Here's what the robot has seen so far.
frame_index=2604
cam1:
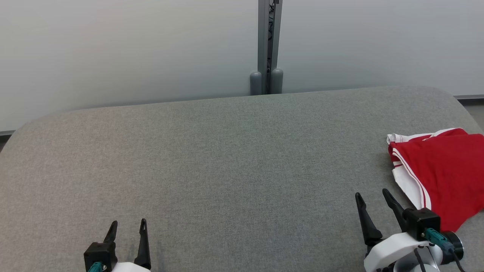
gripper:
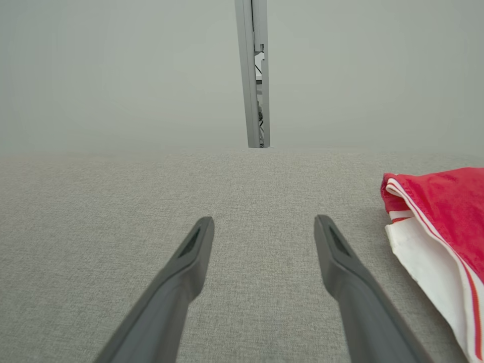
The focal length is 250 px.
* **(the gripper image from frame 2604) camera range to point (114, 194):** 322 mm
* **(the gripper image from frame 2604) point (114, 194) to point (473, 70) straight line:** 797 mm
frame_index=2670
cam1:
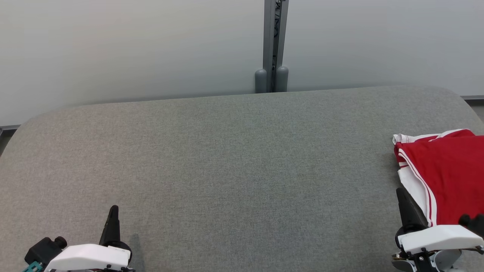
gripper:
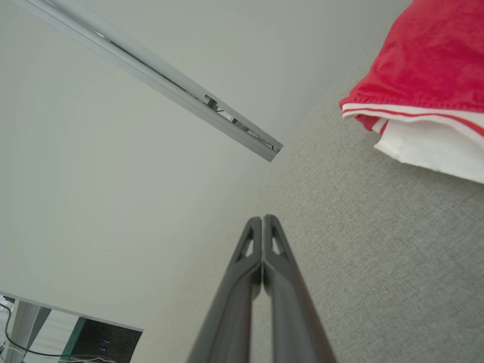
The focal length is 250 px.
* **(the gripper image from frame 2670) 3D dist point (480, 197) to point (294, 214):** 163 mm
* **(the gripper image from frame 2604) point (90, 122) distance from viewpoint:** 777 mm
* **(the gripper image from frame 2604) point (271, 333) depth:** 158 mm
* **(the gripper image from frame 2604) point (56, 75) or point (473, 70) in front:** Point (473, 70)
